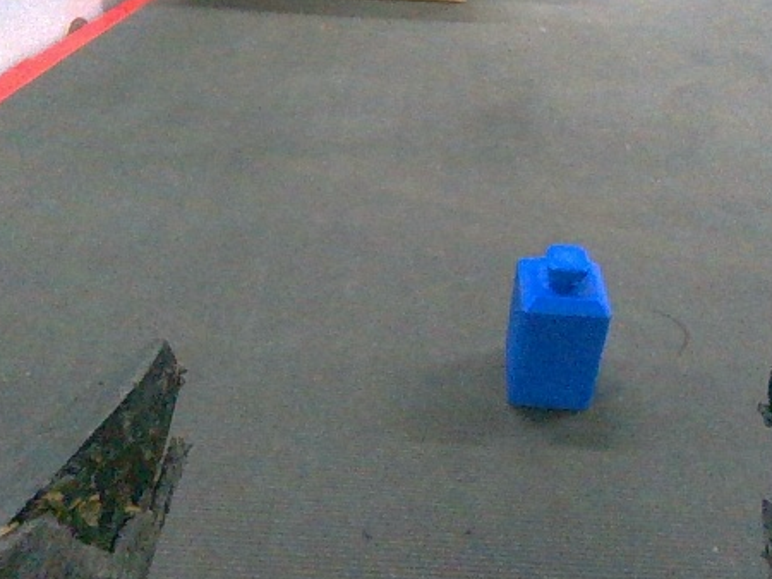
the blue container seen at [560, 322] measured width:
4.9cm
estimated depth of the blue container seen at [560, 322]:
35.3cm
